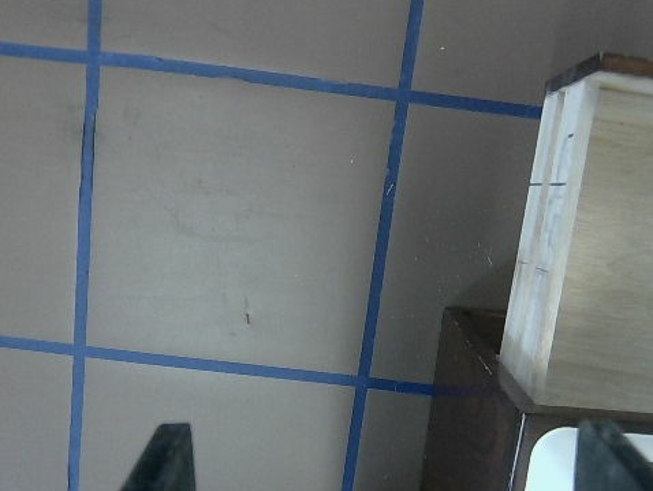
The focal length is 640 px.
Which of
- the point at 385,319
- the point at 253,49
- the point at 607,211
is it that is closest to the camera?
the point at 607,211

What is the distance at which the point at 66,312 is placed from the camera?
52.7 cm

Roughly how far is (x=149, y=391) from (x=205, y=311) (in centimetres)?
8.6

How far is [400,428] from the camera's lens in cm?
54.1

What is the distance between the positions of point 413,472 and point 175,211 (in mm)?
300

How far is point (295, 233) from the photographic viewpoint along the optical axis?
0.516m

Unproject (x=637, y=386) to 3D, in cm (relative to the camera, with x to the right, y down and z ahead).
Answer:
(19.8, 8.9, 39.9)

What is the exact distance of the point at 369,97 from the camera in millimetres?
499

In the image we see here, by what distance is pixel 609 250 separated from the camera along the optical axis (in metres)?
0.393

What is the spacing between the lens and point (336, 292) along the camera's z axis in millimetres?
523

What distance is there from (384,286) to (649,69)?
0.865ft

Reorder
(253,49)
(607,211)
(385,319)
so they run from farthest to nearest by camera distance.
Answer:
(385,319)
(253,49)
(607,211)

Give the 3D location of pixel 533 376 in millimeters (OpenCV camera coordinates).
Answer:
(116, 73, 353)

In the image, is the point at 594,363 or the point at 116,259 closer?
the point at 594,363

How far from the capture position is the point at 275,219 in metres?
0.514

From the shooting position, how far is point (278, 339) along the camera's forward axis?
0.530m

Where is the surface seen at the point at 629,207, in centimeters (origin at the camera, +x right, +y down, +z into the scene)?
(18.7, -2.4, 39.2)

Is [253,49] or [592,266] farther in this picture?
[253,49]

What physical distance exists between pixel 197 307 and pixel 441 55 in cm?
27.8

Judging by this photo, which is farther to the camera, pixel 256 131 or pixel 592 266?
pixel 256 131

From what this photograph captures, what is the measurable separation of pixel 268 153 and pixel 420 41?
0.473 ft

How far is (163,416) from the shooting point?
54.1cm

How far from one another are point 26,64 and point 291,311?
27.8cm
